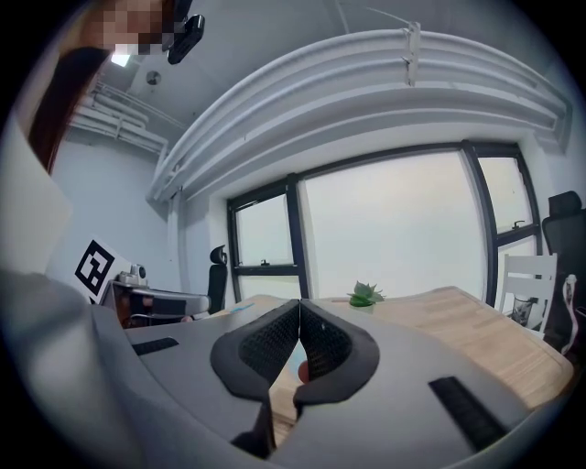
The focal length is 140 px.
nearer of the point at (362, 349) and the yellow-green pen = Not in this picture.
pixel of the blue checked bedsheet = No blue checked bedsheet in this image.
